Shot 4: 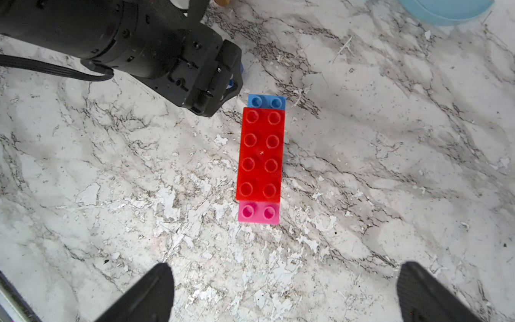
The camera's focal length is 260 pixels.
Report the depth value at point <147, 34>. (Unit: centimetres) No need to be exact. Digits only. 16
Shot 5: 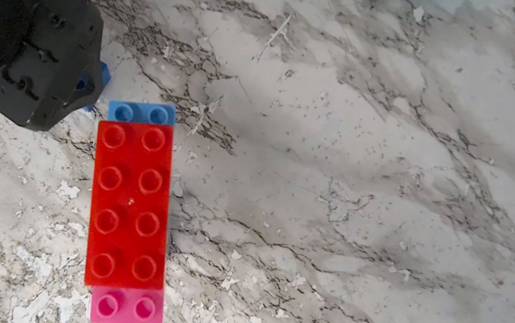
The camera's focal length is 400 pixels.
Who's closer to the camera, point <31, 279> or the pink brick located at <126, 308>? pink brick located at <126, 308>
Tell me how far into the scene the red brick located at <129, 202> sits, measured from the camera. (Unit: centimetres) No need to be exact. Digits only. 15
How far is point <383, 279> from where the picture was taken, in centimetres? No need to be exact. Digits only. 31
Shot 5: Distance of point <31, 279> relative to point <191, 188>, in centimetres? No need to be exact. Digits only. 13
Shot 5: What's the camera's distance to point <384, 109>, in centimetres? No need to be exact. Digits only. 34
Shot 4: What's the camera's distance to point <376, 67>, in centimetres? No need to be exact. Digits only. 32
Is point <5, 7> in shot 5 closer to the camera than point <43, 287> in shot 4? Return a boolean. True
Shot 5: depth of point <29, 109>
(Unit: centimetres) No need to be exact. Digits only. 18
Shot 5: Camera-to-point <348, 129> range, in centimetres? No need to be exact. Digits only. 33
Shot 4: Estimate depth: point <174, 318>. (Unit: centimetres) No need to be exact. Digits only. 31
